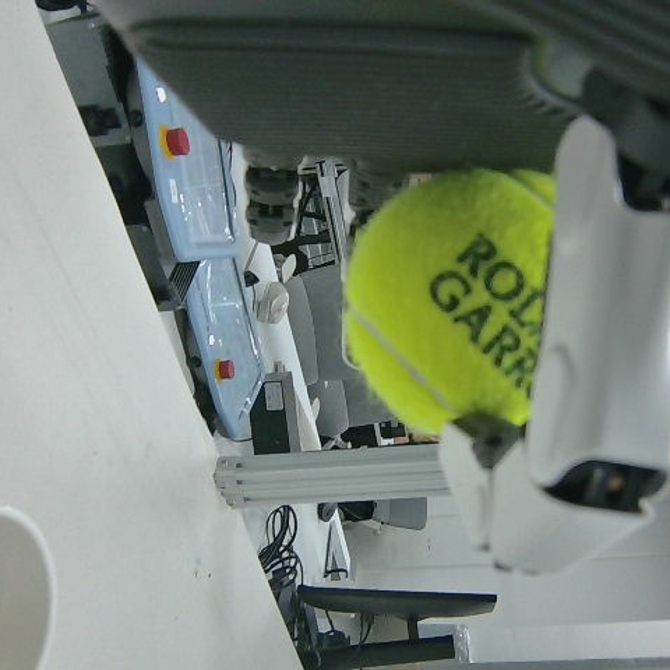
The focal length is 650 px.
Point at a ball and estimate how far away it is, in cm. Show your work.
Position in the image: (445, 275)
Endpoints: (427, 430), (459, 172)
Apparent size = √((459 − 427)² + (430 − 172)²) = 260 px
Physical size ≈ 4.6 cm
Depth = focal length × physical size / apparent size = 650 × 4.6 / 260 = 11.5 cm
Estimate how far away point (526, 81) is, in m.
0.079
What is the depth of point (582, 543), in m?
0.084
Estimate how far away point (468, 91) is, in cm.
8.2
